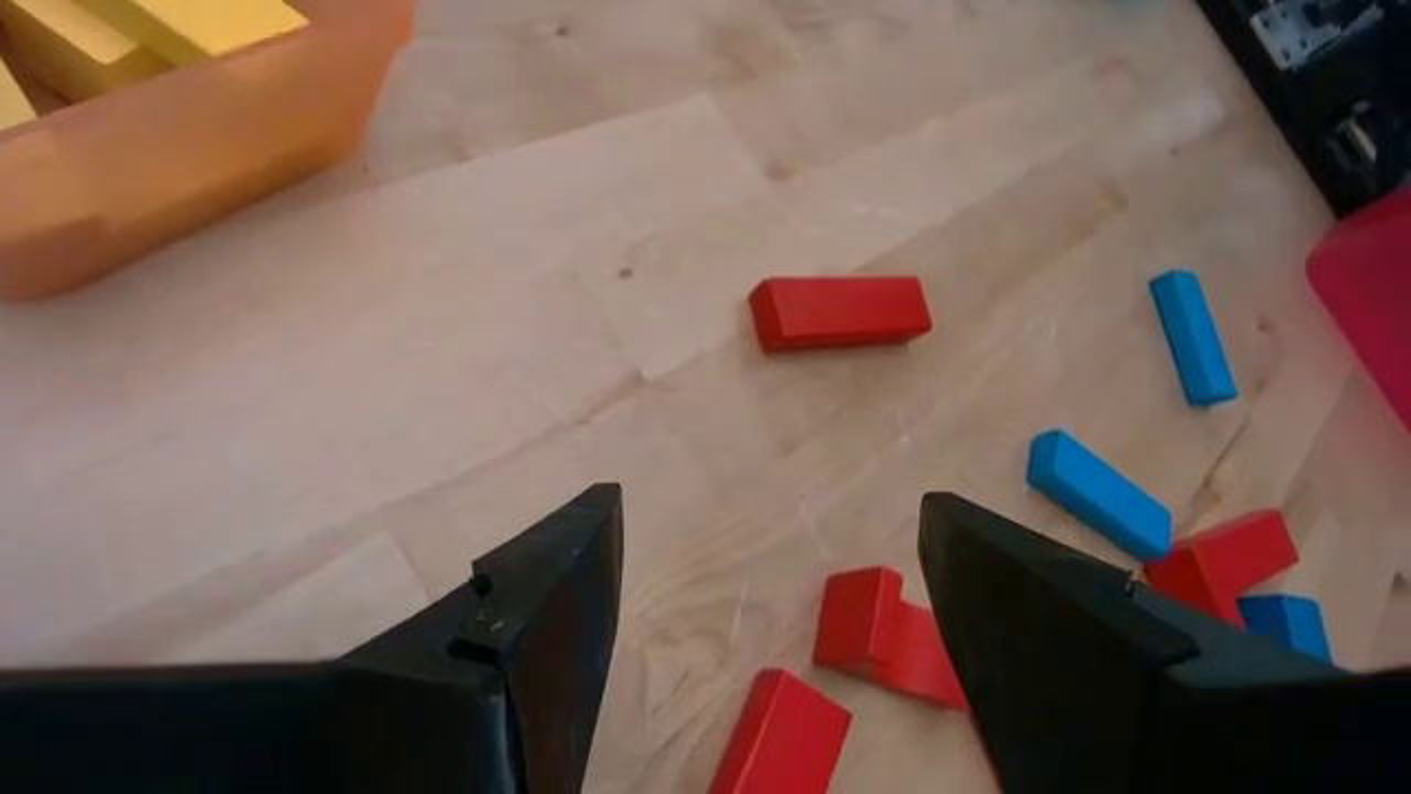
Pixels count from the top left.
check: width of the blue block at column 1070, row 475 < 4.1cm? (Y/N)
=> Y.
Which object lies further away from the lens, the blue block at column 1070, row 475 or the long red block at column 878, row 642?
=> The blue block.
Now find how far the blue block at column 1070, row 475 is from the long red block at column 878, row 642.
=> 13.9cm.
